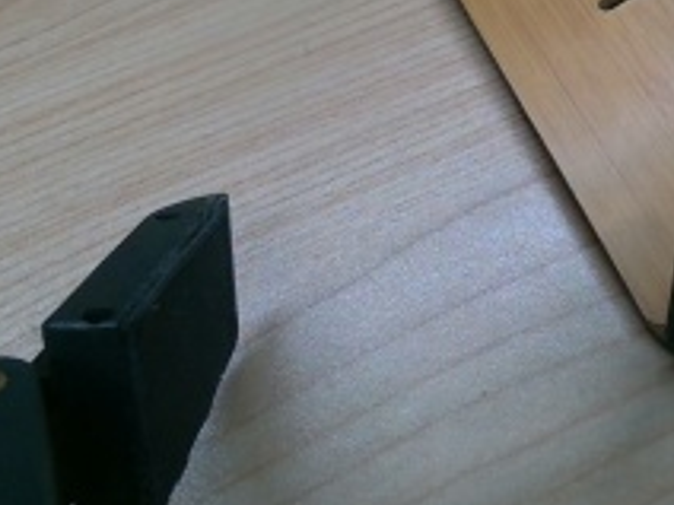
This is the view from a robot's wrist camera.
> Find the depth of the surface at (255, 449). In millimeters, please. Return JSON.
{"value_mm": 106}
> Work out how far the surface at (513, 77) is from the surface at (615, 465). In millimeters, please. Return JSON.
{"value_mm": 72}
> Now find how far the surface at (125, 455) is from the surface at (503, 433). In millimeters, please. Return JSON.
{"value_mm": 57}
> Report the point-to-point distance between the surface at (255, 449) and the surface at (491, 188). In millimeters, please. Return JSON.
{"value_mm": 59}
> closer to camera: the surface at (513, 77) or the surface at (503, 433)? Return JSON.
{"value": "surface at (503, 433)"}
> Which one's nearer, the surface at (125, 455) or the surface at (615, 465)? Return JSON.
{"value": "surface at (125, 455)"}
